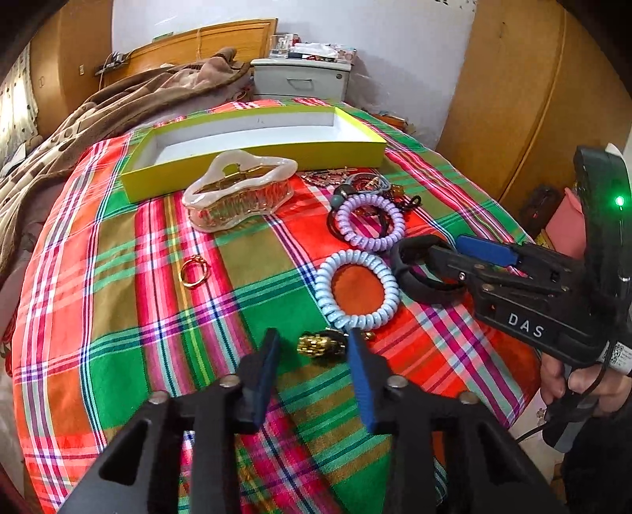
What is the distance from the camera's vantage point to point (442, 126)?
1129 mm

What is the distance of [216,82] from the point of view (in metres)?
0.63

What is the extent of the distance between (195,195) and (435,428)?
184 mm

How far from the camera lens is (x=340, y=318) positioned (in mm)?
130

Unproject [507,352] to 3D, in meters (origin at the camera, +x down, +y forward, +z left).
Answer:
(0.059, 0.128, -0.143)

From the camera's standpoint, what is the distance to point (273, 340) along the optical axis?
10.9cm

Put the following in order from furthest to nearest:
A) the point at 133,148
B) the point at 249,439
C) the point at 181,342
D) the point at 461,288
the point at 133,148 → the point at 461,288 → the point at 181,342 → the point at 249,439

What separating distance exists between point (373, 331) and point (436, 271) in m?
0.07

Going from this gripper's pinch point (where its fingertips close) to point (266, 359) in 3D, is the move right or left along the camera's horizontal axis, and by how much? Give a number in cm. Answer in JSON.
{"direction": "left", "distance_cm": 1.8}

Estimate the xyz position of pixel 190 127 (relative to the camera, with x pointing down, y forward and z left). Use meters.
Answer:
(-0.202, 0.266, 0.171)

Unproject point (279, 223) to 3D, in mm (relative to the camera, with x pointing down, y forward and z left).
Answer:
(-37, 182, 25)

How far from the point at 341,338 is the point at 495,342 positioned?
0.392 feet

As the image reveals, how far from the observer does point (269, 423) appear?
0.10 metres

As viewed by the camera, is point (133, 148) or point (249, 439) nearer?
point (249, 439)

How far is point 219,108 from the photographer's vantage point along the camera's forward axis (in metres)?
0.36

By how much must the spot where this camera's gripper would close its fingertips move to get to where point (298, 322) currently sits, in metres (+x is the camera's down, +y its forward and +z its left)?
(-0.007, 0.004, 0.008)

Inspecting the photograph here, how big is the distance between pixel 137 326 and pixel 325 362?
11.4cm

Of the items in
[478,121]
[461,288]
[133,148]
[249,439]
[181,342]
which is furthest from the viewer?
[478,121]

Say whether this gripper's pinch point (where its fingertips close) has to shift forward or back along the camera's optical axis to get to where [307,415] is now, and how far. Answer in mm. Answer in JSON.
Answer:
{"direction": "back", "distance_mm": 27}

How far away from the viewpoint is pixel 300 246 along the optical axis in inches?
6.61

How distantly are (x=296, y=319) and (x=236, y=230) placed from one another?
85 millimetres

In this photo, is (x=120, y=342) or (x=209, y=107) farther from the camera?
(x=209, y=107)

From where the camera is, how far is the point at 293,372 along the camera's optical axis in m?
0.12

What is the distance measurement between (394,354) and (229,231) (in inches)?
5.57

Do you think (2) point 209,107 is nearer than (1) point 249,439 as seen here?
No

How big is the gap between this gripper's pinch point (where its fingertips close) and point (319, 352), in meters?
0.01

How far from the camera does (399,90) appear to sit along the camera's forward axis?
3.380 feet
